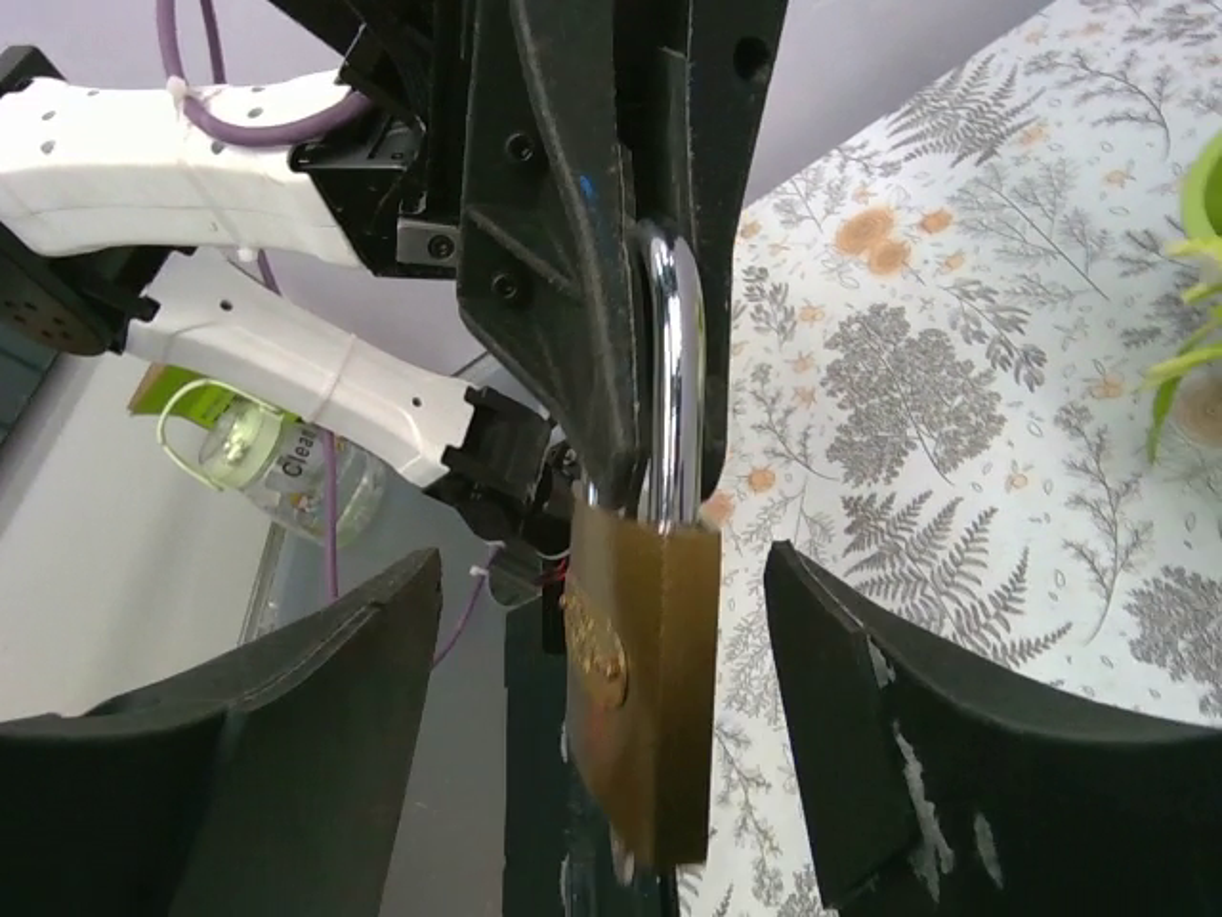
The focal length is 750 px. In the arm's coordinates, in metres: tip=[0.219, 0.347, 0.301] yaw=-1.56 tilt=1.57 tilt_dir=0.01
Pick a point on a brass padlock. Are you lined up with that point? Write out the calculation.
Brass padlock: at (642, 587)
Going straight down, the gripper lands at: (1003, 847)
Gap right in the picture ≈ 0.025 m, ignoring height (the point only appears left of the landing spot because of the viewpoint)
Gap up in the picture ≈ -0.025 m, ignoring height (the point only appears above the landing spot because of the viewpoint)
Picture right, in the arm's axes = (cos(yaw), sin(yaw)) = (cos(-1.56), sin(-1.56)) = (0.011, -1.000)
Picture up, in the arm's axes = (-sin(yaw), cos(yaw)) = (1.000, 0.011)
Move = gap right * picture right + gap up * picture up = 0.025 * (0.011, -1.000) + (-0.025) * (1.000, 0.011) = (-0.025, -0.025) m
New position = tip + move = (0.219, 0.347) + (-0.025, -0.025) = (0.194, 0.322) m
Length of the move = sqrt((-0.025)^2 + (-0.025)^2) = 0.035 m
Lined up (within 0.02 m)? 0.035 >= 0.02, so no
